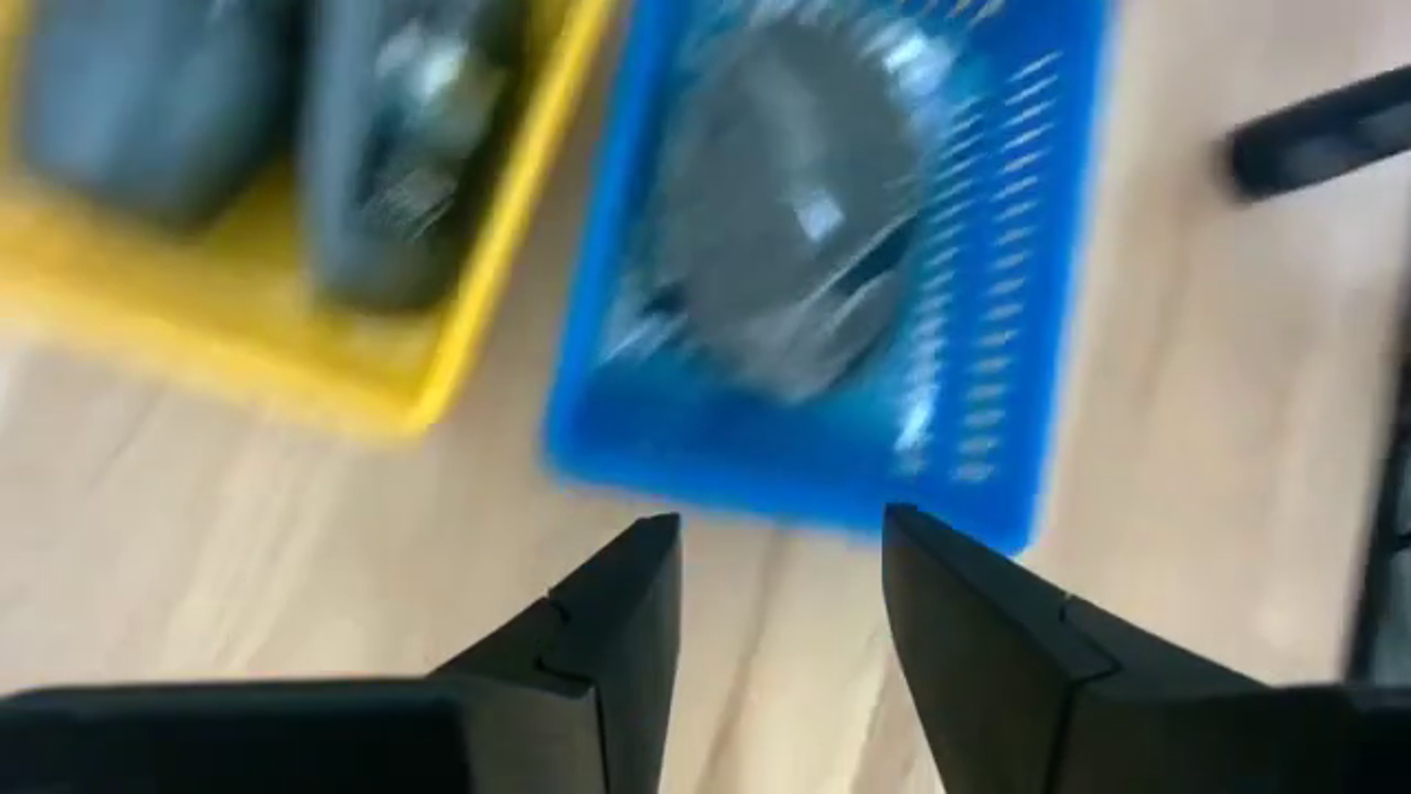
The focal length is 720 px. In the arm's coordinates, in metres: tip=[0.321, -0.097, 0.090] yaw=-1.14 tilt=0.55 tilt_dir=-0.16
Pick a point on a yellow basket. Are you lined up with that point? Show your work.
Yellow basket: at (272, 340)
Spot straight below the gripper: (705, 516)
Error right in the picture ≈ -0.080 m
Error up in the picture ≈ 0.032 m
Picture right, in the arm's axes = (cos(yaw), sin(yaw)) = (cos(-1.14), sin(-1.14)) = (0.418, -0.909)
Picture up, in the arm's axes = (-sin(yaw), cos(yaw)) = (0.909, 0.418)
Move = error right · picture right + error up · picture up = -0.080 · (0.418, -0.909) + 0.032 · (0.909, 0.418) = (-0.004, 0.086) m
Target = tip + move = (0.321, -0.097) + (-0.004, 0.086) = (0.317, -0.011) m
Distance to move = √((-0.004)² + 0.086²) = 0.086 m
Lined up (within 0.02 m)? 0.086 ≥ 0.02, so no
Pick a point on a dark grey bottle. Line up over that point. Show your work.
Dark grey bottle: at (159, 78)
Spot straight below the gripper: (705, 516)
Error right in the picture ≈ -0.104 m
Error up in the picture ≈ 0.084 m
Picture right, in the arm's axes = (cos(yaw), sin(yaw)) = (cos(-1.14), sin(-1.14)) = (0.418, -0.909)
Picture up, in the arm's axes = (-sin(yaw), cos(yaw)) = (0.909, 0.418)
Move = error right · picture right + error up · picture up = -0.104 · (0.418, -0.909) + 0.084 · (0.909, 0.418) = (0.033, 0.130) m
Target = tip + move = (0.321, -0.097) + (0.033, 0.130) = (0.354, 0.033) m
Distance to move = √(0.033² + 0.130²) = 0.134 m
Already lined up (within 0.02 m)? 0.134 ≥ 0.02, so no
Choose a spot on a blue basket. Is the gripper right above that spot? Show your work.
Blue basket: at (922, 437)
Spot straight below the gripper: (705, 516)
Error right in the picture ≈ 0.075 m
Error up in the picture ≈ 0.019 m
Picture right, in the arm's axes = (cos(yaw), sin(yaw)) = (cos(-1.14), sin(-1.14)) = (0.418, -0.909)
Picture up, in the arm's axes = (-sin(yaw), cos(yaw)) = (0.909, 0.418)
Move = error right · picture right + error up · picture up = 0.075 · (0.418, -0.909) + 0.019 · (0.909, 0.418) = (0.049, -0.060) m
Target = tip + move = (0.321, -0.097) + (0.049, -0.060) = (0.370, -0.157) m
Distance to move = √(0.049² + (-0.060)²) = 0.077 m
Lined up (within 0.02 m)? 0.077 ≥ 0.02, so no
